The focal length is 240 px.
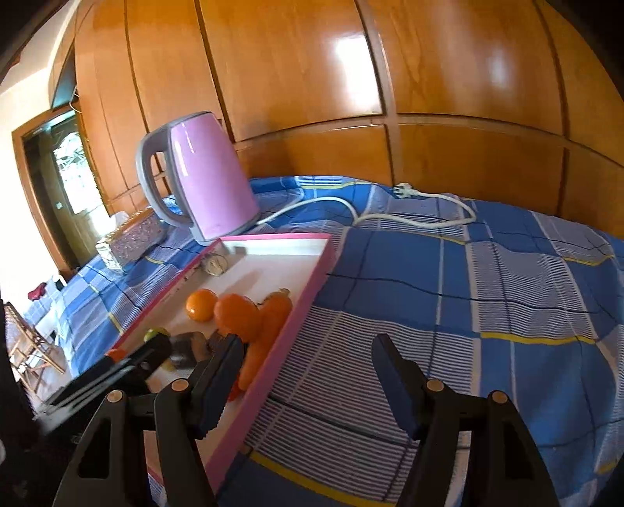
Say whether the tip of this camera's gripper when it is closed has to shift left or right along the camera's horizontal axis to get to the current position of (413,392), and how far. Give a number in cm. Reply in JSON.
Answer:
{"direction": "right", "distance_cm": 3.5}

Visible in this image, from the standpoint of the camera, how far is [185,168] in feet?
1.106

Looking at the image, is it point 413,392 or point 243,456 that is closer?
point 413,392

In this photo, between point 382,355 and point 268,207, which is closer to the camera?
point 382,355

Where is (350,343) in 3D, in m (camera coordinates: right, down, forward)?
(0.038, 0.063, 0.200)

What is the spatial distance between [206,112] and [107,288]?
1.460ft

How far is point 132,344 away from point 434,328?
0.324 m

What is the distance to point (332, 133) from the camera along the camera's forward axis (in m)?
0.430

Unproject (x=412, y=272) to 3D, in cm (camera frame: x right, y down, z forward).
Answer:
(11.9, 0.1, 25.5)

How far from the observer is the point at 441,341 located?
17.8 cm

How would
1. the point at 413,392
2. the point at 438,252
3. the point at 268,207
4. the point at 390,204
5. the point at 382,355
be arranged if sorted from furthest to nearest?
1. the point at 268,207
2. the point at 390,204
3. the point at 438,252
4. the point at 382,355
5. the point at 413,392

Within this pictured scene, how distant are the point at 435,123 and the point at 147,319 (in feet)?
1.807

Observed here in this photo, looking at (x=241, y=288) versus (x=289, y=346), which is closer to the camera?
(x=289, y=346)

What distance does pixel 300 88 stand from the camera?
0.388 metres

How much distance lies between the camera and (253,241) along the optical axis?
34.1 cm

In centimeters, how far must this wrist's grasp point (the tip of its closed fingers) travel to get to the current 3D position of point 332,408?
6.8

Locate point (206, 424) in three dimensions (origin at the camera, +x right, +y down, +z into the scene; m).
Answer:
(-0.033, 0.049, 0.061)

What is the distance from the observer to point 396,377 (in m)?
0.078

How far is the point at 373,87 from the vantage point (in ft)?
1.101

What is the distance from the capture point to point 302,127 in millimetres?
447

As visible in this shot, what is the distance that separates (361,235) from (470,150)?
290 mm

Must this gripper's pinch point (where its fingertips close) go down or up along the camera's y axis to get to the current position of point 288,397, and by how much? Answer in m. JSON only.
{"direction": "down", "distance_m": 0.060}

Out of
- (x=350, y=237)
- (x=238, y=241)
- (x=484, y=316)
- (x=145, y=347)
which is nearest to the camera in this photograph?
(x=145, y=347)

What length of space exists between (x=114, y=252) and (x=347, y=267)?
1.674 feet

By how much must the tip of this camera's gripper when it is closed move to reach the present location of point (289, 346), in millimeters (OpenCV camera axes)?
(-16, 26, 66)

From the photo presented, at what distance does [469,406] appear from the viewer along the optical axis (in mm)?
61

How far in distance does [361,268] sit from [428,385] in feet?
0.697
